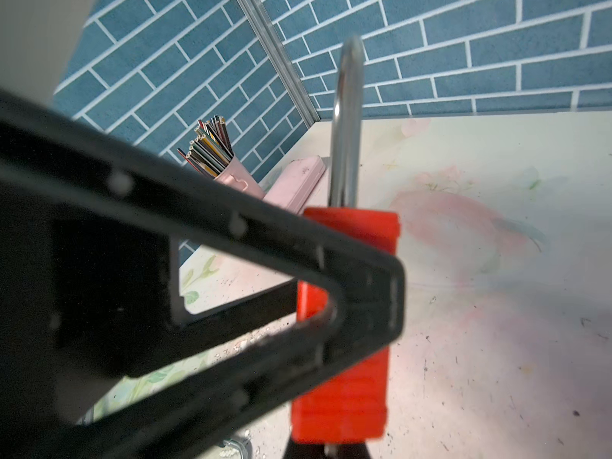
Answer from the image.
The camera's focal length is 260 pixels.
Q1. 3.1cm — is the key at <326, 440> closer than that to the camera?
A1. no

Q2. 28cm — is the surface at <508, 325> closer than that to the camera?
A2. yes

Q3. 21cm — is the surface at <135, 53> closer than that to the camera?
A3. no

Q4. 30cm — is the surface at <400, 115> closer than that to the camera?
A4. no

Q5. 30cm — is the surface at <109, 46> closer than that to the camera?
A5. no

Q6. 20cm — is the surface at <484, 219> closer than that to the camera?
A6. no

